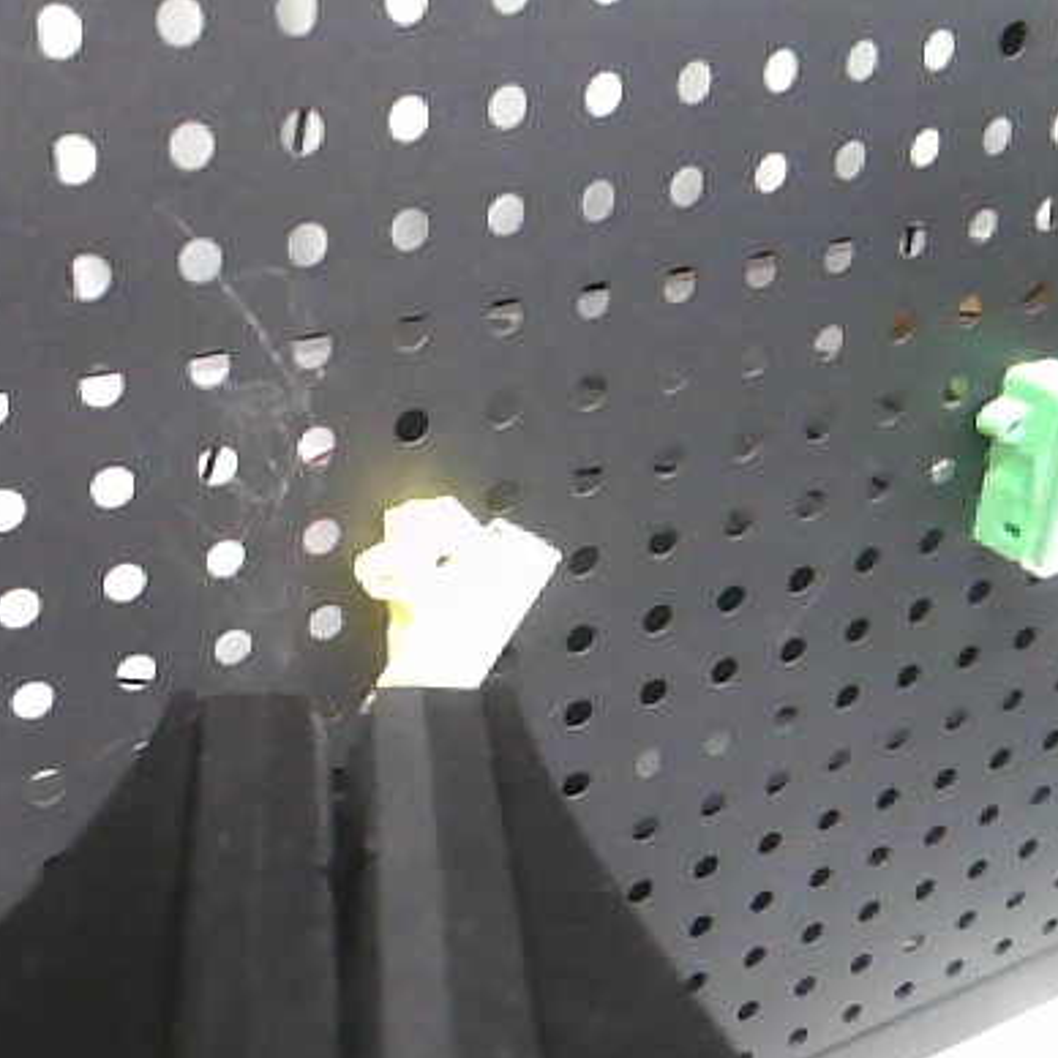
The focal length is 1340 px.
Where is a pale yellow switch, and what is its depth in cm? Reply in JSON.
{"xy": [454, 595], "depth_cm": 20.8}
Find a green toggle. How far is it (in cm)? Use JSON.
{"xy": [1048, 467], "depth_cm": 24.6}
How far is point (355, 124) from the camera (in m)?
0.188
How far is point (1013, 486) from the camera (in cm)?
25.4
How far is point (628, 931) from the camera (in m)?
0.082
